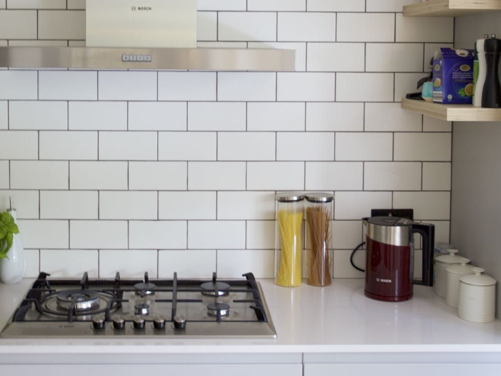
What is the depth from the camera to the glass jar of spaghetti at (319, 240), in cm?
241.6
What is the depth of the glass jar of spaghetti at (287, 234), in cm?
241.4
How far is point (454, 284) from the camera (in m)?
2.234
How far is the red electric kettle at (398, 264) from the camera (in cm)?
228.5
